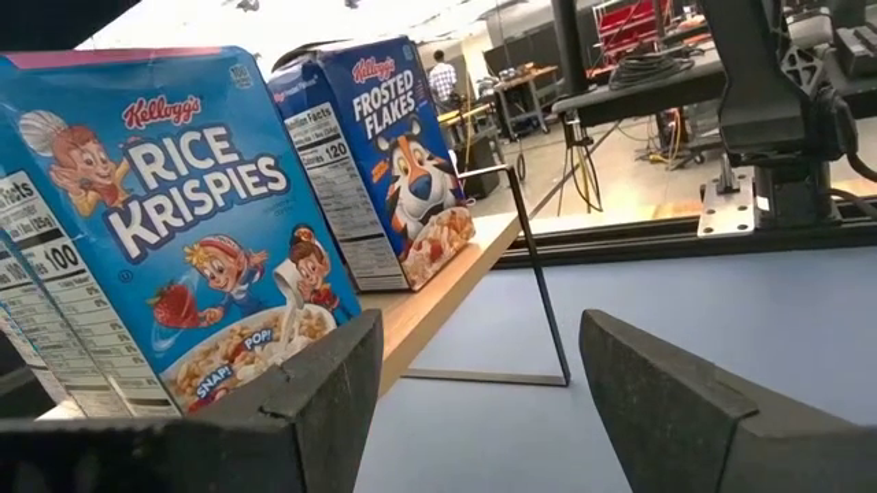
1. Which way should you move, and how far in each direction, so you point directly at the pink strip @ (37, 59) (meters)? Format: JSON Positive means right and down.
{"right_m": -0.104, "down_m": -0.062}
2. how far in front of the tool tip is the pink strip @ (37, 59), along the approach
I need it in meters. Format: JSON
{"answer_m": 0.014}
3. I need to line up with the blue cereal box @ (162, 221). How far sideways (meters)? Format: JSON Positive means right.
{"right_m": -0.085}
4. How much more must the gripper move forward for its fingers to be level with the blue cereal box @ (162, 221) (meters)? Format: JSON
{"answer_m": 0.017}
